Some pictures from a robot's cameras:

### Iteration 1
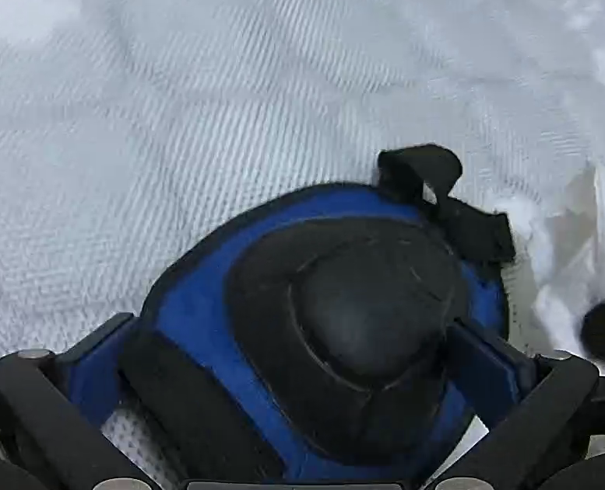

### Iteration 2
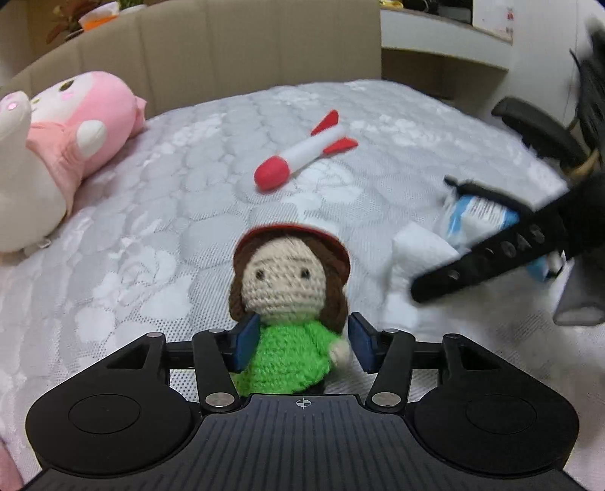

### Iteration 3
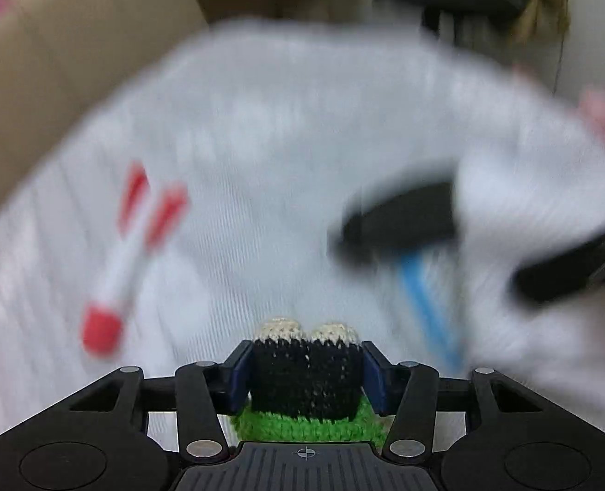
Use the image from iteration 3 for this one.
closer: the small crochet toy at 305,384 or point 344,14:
The small crochet toy at 305,384.
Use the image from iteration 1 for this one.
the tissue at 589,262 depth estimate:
171 mm.
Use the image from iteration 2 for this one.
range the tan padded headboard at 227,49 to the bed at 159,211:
583 mm.
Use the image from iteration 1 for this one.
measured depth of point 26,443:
77 mm.
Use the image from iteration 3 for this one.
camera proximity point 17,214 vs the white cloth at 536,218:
The white cloth at 536,218.
